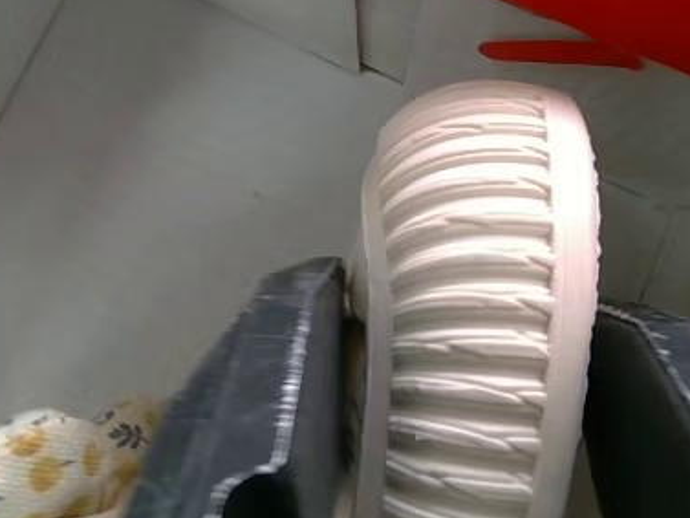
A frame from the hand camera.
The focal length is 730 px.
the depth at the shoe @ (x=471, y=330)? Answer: It's roughly 0.072 m from the lens.
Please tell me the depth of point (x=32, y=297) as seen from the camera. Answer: The camera is 0.163 m from point (x=32, y=297).
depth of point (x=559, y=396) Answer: The depth is 0.071 m.
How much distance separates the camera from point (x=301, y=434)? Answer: About 0.063 m from the camera.
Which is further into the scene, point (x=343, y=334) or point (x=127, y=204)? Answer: Point (x=127, y=204) lies farther out.
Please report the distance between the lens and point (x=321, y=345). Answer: Approximately 0.076 m.
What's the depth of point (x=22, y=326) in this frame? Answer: Its depth is about 0.163 m.
